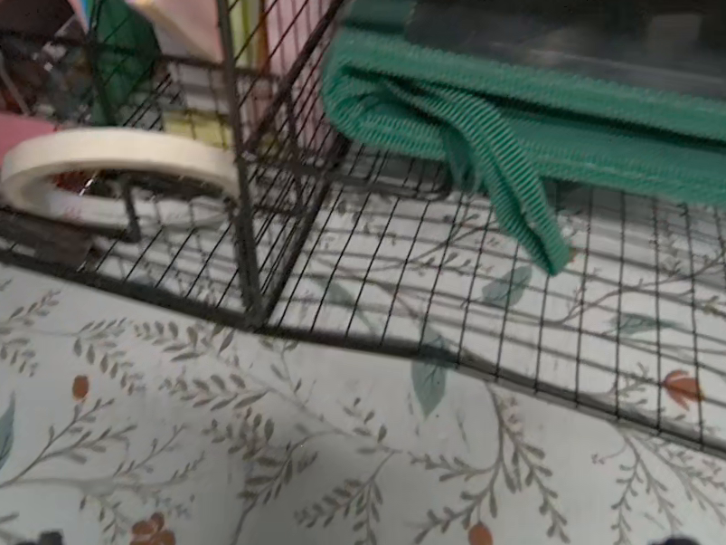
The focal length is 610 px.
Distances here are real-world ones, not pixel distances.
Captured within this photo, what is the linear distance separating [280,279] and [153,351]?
0.190 feet

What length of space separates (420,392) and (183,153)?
0.396 feet

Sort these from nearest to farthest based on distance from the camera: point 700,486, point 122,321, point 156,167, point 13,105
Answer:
point 156,167, point 700,486, point 122,321, point 13,105

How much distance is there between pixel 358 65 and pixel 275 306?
11.3cm

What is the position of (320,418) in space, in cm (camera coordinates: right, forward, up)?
(-1.6, 23.1, -5.0)

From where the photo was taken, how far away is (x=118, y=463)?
0.22 meters

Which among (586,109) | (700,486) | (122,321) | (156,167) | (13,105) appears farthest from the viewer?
(13,105)

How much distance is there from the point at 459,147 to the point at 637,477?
13.1 cm

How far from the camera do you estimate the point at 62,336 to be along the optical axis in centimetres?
24.8

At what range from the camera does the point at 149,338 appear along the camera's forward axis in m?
0.25

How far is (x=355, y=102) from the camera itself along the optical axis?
0.599ft

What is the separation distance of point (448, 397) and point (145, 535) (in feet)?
0.38

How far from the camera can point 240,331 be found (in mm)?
250

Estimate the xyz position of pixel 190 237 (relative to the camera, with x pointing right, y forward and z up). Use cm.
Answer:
(-8.0, 27.7, 1.6)

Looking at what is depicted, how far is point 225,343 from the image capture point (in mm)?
247

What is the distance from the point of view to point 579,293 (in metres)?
0.27

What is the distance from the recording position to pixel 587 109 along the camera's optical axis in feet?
0.52

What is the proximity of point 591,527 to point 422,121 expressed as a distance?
138mm

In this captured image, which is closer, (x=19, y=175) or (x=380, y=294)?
(x=19, y=175)

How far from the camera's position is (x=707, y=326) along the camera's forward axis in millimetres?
260

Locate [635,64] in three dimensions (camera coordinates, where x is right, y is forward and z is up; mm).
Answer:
(75, 168, 54)

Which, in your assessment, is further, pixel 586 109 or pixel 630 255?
pixel 630 255

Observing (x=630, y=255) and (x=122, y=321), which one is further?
(x=630, y=255)
